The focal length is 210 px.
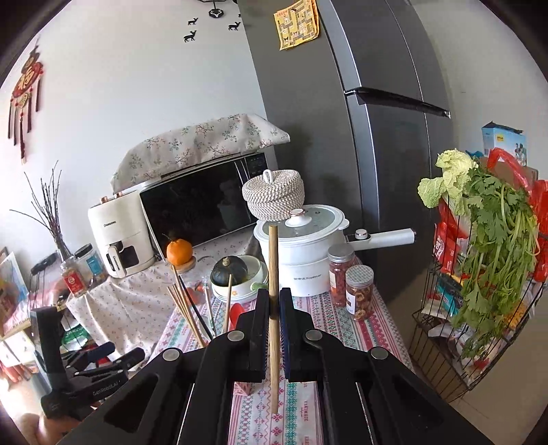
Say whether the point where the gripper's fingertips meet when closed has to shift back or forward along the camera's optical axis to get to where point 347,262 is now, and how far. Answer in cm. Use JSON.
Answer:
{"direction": "forward", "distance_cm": 28.3}

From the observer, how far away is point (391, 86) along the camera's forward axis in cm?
45.2

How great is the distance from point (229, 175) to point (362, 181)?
0.421m

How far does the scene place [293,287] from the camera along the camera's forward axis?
20.12 inches

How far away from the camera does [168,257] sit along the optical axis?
545 millimetres

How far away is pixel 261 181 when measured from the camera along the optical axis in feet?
1.874

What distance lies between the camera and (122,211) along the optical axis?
1.910 feet

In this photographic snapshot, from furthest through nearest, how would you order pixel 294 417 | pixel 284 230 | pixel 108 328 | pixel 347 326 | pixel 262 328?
pixel 108 328 → pixel 284 230 → pixel 347 326 → pixel 294 417 → pixel 262 328

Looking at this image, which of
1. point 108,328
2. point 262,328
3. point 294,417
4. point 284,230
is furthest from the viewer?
point 108,328

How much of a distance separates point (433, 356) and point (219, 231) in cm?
77.5

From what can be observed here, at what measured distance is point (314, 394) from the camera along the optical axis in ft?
0.956

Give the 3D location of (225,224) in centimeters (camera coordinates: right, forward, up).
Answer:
(-17.3, 71.1, 5.8)

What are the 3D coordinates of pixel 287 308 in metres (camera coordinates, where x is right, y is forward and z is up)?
(0.005, 0.094, -0.031)

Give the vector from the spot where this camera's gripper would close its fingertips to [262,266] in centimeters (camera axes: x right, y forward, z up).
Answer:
(-3.8, 45.3, -3.6)

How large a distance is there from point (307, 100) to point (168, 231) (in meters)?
0.650

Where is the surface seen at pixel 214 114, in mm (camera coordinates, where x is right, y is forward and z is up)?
(-285, 832, 594)

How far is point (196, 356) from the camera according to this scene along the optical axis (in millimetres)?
68

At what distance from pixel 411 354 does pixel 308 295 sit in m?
0.421

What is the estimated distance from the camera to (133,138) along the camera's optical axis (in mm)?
719

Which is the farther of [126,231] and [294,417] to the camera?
[126,231]

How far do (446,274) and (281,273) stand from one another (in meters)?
0.384

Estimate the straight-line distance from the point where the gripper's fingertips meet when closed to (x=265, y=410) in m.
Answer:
0.299

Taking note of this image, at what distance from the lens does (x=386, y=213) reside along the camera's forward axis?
581 millimetres

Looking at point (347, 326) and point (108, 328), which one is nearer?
point (347, 326)

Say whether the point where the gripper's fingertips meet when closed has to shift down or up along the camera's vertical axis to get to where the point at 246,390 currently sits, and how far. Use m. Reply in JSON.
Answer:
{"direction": "down", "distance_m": 0.234}

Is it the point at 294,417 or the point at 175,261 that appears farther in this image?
the point at 175,261

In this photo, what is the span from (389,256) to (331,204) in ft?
0.945
